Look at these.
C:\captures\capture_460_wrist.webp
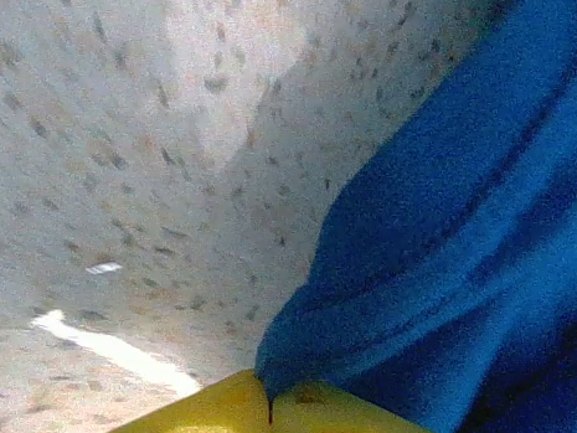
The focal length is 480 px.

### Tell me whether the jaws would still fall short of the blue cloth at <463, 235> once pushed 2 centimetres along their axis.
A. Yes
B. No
A

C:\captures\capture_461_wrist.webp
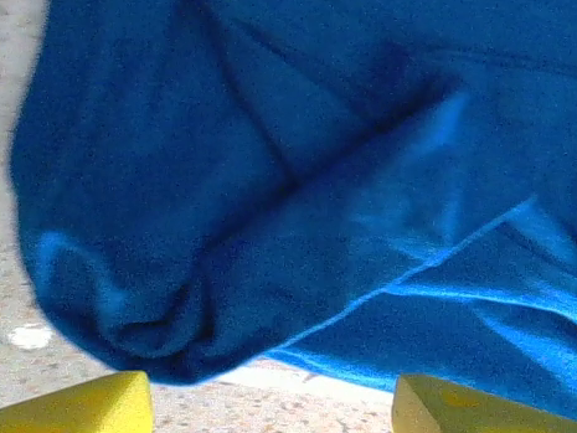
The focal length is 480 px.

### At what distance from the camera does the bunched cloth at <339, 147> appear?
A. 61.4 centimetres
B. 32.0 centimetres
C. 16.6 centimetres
C

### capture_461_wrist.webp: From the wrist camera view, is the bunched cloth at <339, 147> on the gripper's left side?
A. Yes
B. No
B

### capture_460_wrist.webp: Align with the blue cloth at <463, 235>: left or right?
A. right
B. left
A

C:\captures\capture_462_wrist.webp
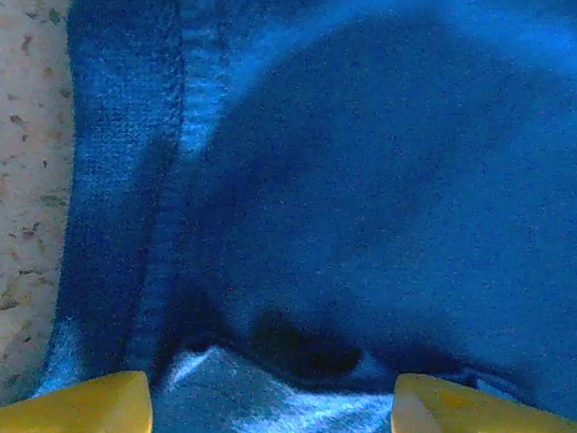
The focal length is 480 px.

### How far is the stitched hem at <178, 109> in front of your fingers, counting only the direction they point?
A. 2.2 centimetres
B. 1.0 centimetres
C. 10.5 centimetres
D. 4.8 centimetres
B

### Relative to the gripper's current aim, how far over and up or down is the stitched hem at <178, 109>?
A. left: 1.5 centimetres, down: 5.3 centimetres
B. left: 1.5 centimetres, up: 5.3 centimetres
B

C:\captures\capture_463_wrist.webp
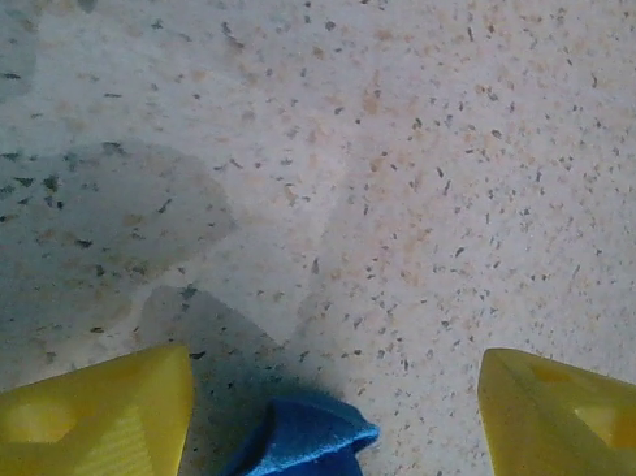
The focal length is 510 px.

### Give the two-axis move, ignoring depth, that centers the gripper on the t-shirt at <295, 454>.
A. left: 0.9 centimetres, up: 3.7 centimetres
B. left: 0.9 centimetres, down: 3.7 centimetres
B

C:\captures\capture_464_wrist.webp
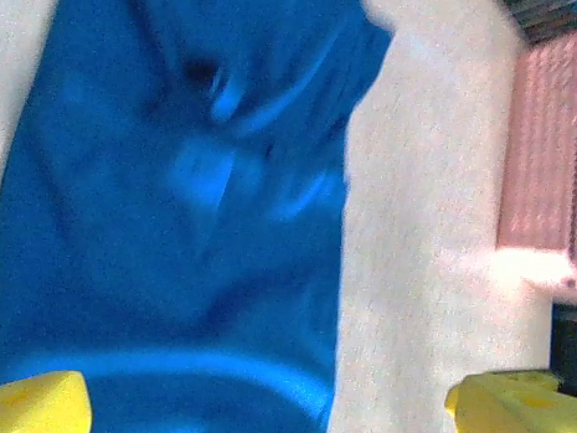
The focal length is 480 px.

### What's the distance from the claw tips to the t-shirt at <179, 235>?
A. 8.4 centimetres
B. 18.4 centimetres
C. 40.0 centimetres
B

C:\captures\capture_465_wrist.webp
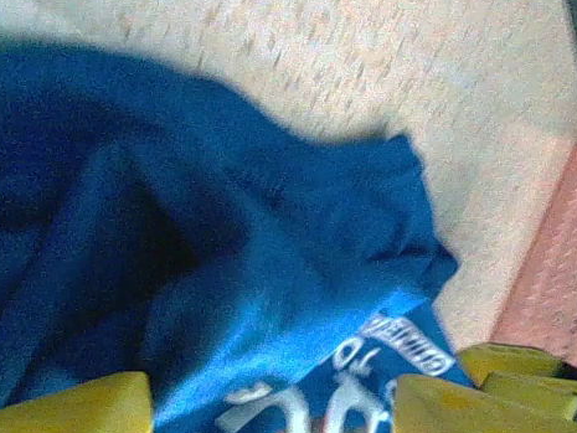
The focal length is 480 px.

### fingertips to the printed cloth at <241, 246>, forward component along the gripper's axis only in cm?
2.0 centimetres.

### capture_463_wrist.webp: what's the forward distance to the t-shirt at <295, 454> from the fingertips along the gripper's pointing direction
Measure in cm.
0.9 centimetres.

